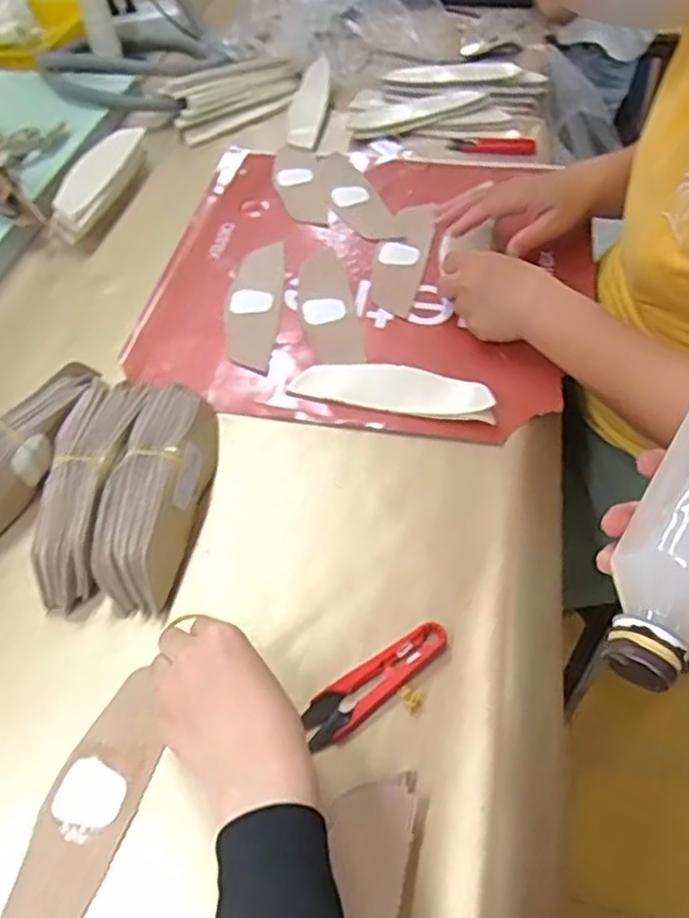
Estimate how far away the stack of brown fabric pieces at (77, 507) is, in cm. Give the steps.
Edges: (110, 385), (47, 612)
Actual size ≈ 17.1 cm
Apparent size = √((110 - 47)² + (612 - 385)²) = 236 px
Focal length ≈ 720 px
Depth = focal length × actual size / apparent size = 720 × 17.1 / 236 = 52.2 cm
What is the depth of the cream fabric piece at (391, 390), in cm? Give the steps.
Edges: (296, 376), (496, 406)
Actual size ≈ 16.8 cm
Apparent size = √((496 - 296)² + (406 - 376)²) = 202 px
Depth = focal length × actual size / apparent size = 720 × 16.8 / 202 = 59.9 cm
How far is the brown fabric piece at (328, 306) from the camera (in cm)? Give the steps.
Edges: (319, 249), (351, 364)
Actual size ≈ 11.2 cm
Apparent size = √((351 - 319)² + (364 - 249)²) = 119 px
Depth = focal length × actual size / apparent size = 720 × 11.2 / 119 = 67.8 cm
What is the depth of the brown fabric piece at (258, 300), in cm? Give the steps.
Edges: (277, 242), (260, 374)
Actual size ≈ 12.6 cm
Apparent size = √((277 - 260)² + (374 - 242)²) = 133 px
Depth = focal length × actual size / apparent size = 720 × 12.6 / 133 = 68.2 cm
